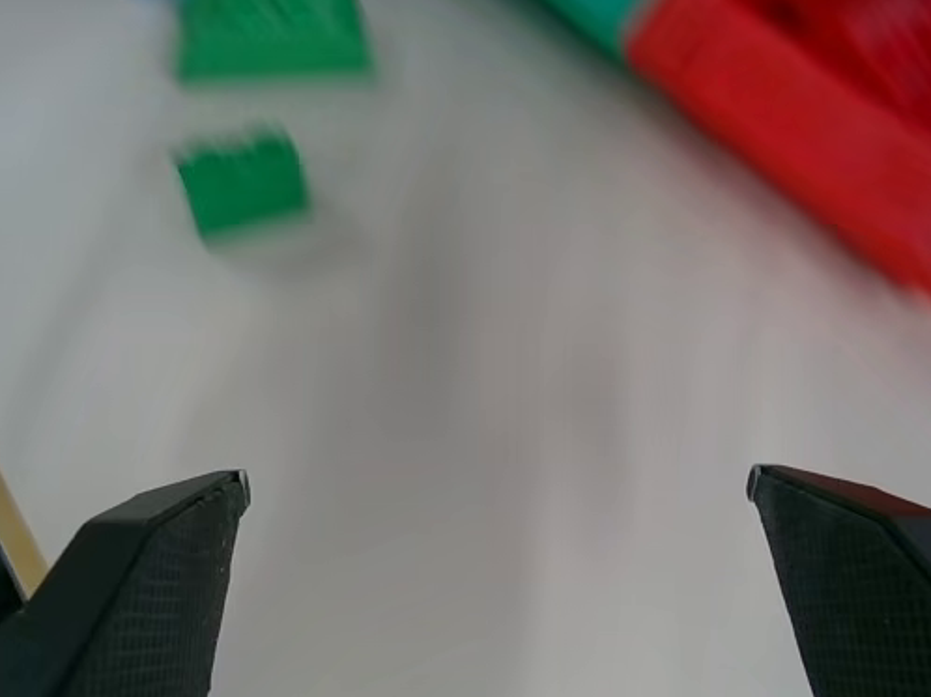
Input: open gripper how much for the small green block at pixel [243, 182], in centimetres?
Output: ~2.9 centimetres
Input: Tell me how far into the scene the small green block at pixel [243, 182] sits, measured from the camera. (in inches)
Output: ~7.5 inches
